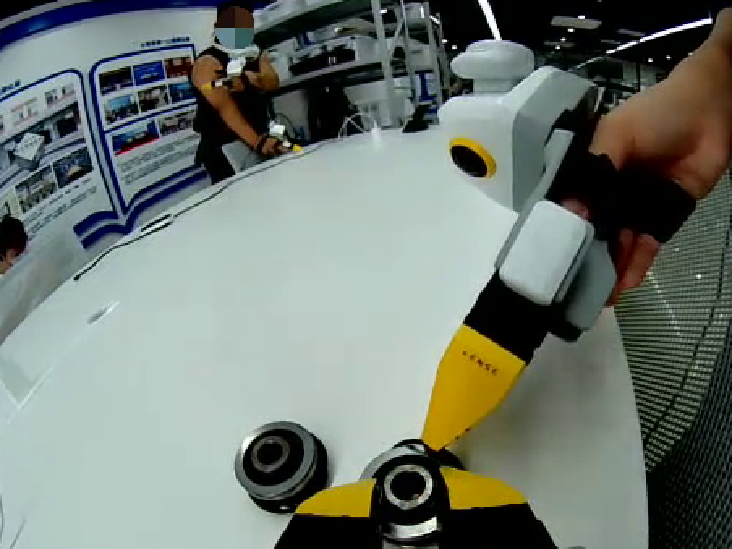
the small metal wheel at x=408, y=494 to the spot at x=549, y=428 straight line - 8.0 cm
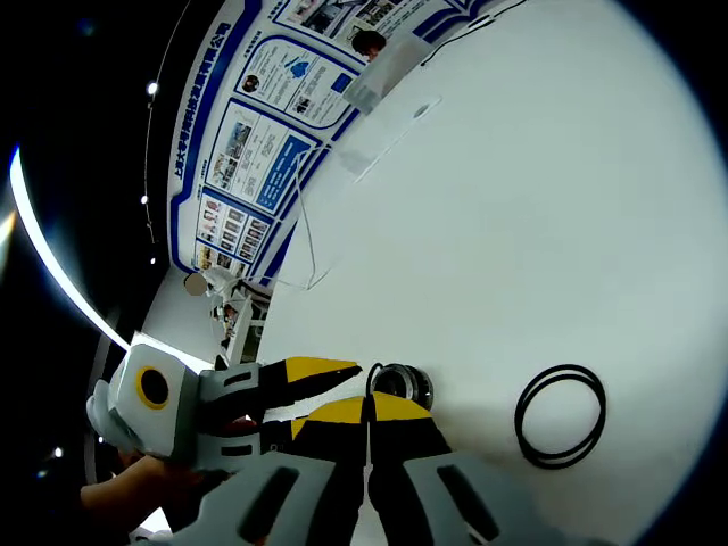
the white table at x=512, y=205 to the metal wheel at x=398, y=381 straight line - 13.8 cm
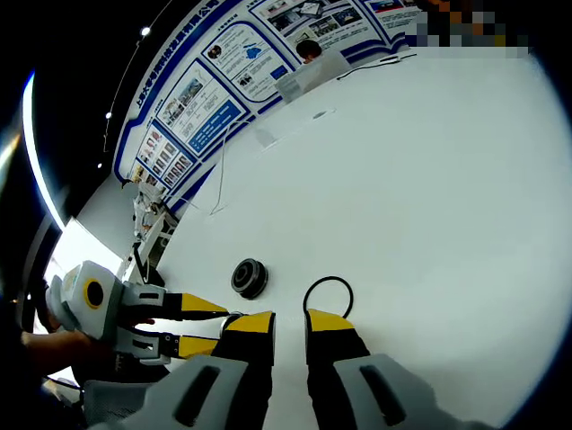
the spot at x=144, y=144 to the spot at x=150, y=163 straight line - 40.5 cm
